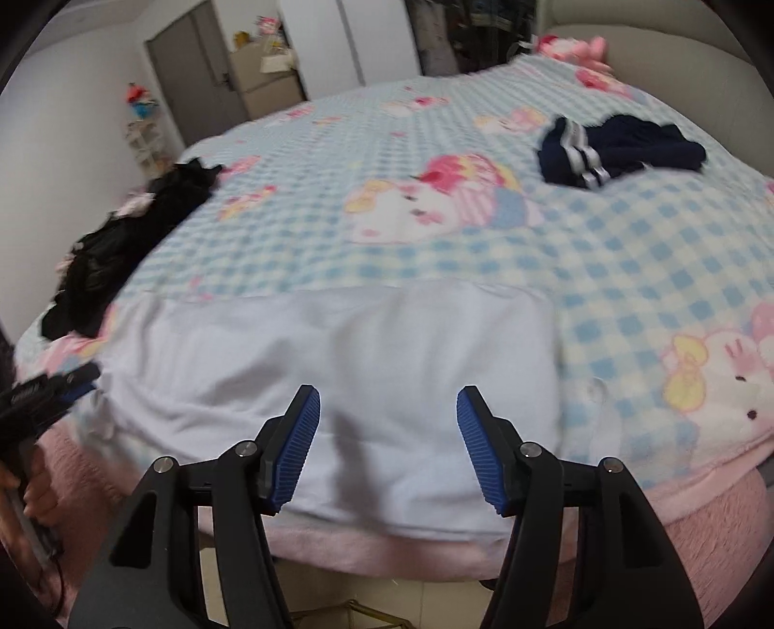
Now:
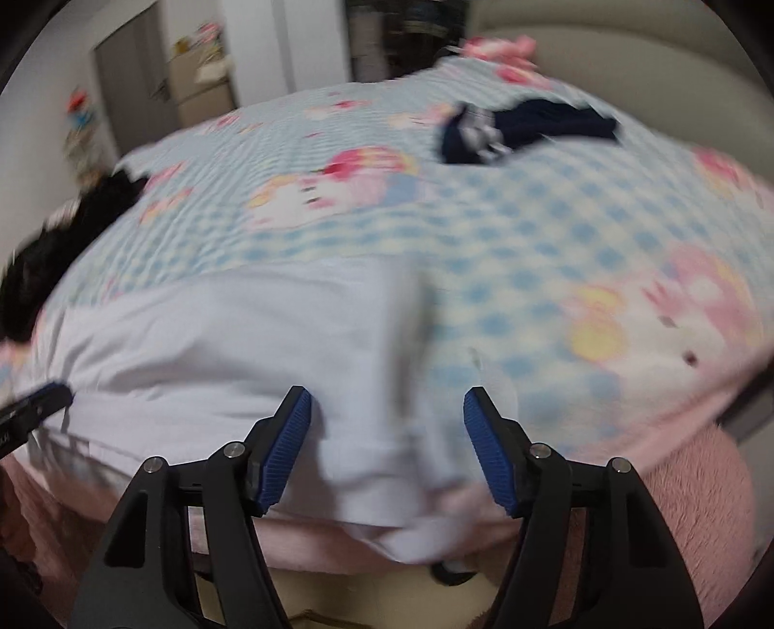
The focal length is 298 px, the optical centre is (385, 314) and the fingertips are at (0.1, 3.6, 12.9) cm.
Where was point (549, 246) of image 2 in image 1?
[651, 290]
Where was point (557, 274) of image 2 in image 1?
[657, 320]
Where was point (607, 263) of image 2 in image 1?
[700, 315]
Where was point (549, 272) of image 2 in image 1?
[651, 318]
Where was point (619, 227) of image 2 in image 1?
[711, 276]
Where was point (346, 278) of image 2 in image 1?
[490, 311]
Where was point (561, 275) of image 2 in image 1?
[660, 322]
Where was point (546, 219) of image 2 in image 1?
[648, 259]
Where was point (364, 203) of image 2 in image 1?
[474, 223]
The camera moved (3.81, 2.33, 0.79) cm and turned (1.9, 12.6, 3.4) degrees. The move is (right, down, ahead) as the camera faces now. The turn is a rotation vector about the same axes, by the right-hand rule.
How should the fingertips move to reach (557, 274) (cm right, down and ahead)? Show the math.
In image 1: (657, 320)
Lens distortion: noticeable, but triangulation still works here
With the camera's turn undone = (657, 320) rotated by (-1.9, -12.6, -3.4) degrees = (556, 316)
Parallax in y = 316 - 274 = 42 px
Pixels from centre = 316 - 314 = 2 px
Depth = (focal length · move down - pixels from centre · move ahead) / parallax = (298 · 2.33 - 2 · 0.79) / 42 = (694.34 - 1.58) / 42 = 692.76 / 42 = 16.5 cm
Right of the camera ≈ 10.9 cm
Down from the camera ≈ -2.5 cm
From the fingertips = (right, down, depth) - fingertips = (10.9, -2.5, 16.5) - (0.1, 3.6, 12.9) = (10.8, -6.1, 3.6) cm
Between the fingers? no
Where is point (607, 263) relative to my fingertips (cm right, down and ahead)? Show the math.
In image 1: (700, 315)
Lens distortion: noticeable, but triangulation still works here
With the camera's turn undone = (700, 315) rotated by (-1.9, -12.6, -3.4) degrees = (586, 310)
Parallax in y = 310 - 263 = 47 px
Pixels from centre = 310 - 314 = -4 px
Depth = (focal length · move down - pixels from centre · move ahead) / parallax = (298 · 2.33 - (-4) · 0.79) / 47 = (694.34 - (-3.16)) / 47 = 697.5 / 47 = 14.8 cm
Right of the camera ≈ 14.1 cm
Down from the camera ≈ -3.2 cm
From the fingertips = (right, down, depth) - fingertips = (14.1, -3.2, 14.8) - (0.1, 3.6, 12.9) = (14.0, -6.8, 1.9) cm
Between the fingers? no
